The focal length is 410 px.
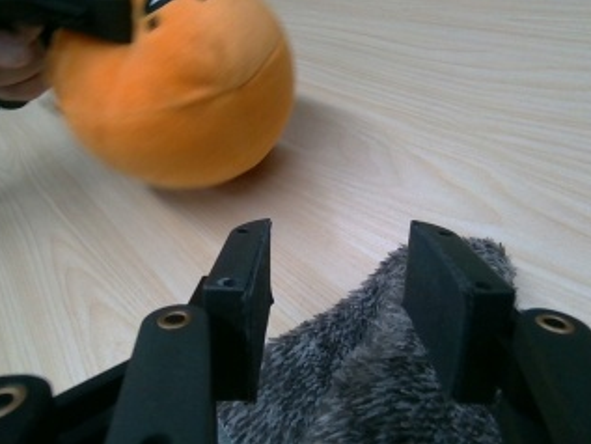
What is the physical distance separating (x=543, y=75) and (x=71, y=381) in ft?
1.05

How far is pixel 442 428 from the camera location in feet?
0.35

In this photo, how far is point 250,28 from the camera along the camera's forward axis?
19.8cm

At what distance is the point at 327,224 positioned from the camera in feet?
0.72

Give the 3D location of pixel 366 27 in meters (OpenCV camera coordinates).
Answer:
(0.065, -0.177, 0.367)

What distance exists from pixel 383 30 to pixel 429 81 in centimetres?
10.1

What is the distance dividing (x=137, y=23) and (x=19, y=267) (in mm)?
186

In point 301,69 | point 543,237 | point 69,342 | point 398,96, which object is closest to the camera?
point 543,237

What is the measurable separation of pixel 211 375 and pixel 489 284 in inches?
1.97

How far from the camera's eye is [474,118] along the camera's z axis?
0.24m

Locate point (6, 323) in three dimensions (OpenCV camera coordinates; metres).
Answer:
(-0.170, 0.060, 0.239)

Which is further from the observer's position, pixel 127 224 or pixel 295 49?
pixel 295 49

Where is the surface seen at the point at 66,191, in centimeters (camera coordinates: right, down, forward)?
(-18.2, -2.4, 32.1)

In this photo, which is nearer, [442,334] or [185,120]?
[442,334]

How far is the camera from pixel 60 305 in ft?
0.78

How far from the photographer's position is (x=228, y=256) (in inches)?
3.33

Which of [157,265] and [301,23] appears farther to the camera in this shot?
[301,23]

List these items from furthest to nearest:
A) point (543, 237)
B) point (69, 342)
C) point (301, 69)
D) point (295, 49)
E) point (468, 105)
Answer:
point (295, 49) → point (301, 69) → point (468, 105) → point (69, 342) → point (543, 237)

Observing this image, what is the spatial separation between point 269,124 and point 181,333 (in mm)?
173

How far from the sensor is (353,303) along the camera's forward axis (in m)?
0.16

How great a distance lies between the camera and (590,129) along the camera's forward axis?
0.21 meters

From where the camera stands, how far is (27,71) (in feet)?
0.73

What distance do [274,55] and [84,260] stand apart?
0.566 ft
